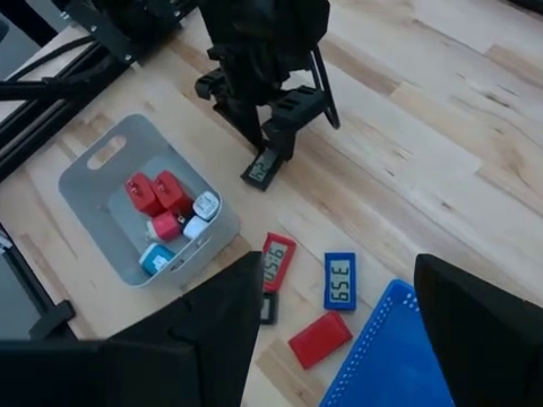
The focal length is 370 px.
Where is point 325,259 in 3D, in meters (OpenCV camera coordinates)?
(0.063, 0.065, 0.424)

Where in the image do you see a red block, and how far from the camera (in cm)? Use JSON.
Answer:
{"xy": [320, 338], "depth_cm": 38.8}

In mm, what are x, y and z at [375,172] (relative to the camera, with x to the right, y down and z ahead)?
(131, -39, 453)

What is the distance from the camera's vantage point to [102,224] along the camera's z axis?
48.8cm

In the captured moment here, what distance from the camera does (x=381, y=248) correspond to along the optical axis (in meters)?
0.419

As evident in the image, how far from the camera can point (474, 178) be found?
41.7cm

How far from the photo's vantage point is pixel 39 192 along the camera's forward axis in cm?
58.6

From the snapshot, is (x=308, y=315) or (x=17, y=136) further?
(x=17, y=136)

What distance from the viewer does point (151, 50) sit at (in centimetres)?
63.4

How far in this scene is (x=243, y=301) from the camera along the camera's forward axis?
3.31 inches

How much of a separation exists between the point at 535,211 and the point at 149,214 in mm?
454

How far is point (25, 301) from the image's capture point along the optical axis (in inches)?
20.73

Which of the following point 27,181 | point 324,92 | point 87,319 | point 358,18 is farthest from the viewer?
point 27,181

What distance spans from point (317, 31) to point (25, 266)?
1.643 ft

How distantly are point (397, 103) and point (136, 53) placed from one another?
0.421 m

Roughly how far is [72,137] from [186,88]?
0.642ft

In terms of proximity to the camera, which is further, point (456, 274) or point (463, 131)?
point (463, 131)

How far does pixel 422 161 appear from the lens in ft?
1.450

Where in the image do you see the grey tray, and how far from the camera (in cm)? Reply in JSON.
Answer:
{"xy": [102, 180], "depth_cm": 51.5}
